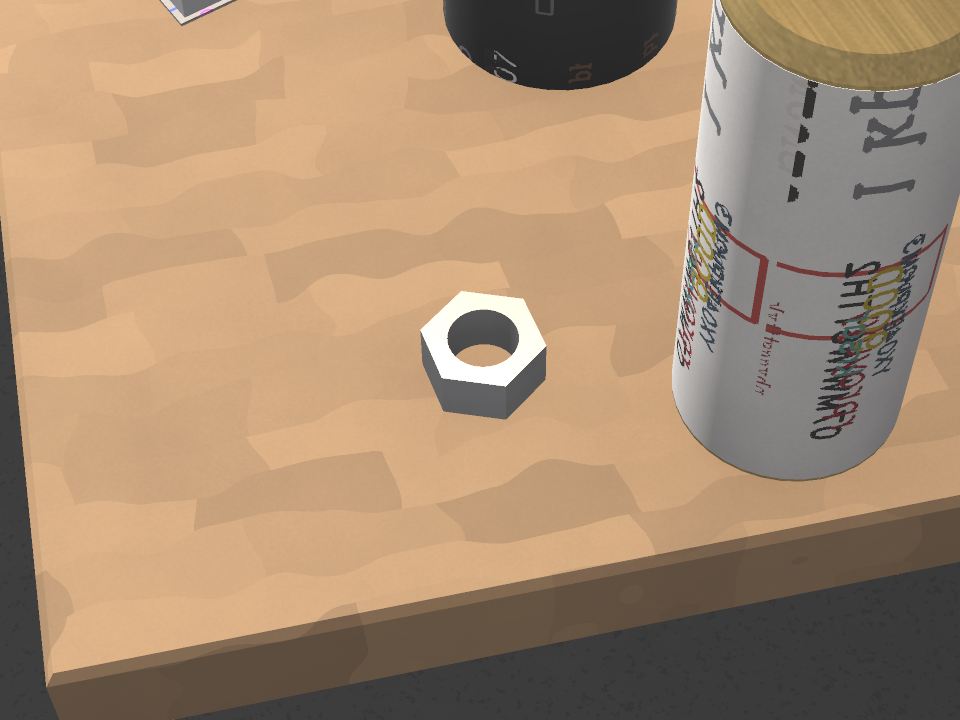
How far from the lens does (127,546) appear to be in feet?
1.454

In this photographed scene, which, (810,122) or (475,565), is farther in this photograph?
(475,565)

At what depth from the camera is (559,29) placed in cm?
49.9

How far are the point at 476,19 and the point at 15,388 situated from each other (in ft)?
3.005

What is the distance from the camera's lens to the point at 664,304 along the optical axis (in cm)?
48.2

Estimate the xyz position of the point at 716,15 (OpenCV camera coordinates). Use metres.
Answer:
(0.043, -0.063, 0.363)

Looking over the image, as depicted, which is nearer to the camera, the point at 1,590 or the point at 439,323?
the point at 439,323

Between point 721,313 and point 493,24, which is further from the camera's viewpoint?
point 493,24

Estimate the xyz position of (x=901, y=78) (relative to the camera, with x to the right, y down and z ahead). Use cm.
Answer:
(7.3, -4.9, 34.5)

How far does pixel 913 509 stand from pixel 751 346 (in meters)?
0.065

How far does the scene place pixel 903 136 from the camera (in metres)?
0.356

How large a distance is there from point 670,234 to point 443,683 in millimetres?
768

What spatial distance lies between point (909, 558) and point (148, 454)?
0.586ft

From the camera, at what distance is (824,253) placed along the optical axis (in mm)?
382

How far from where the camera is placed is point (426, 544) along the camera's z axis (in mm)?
442

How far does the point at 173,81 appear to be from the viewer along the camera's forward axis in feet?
1.733

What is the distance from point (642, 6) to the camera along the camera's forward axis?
502 mm
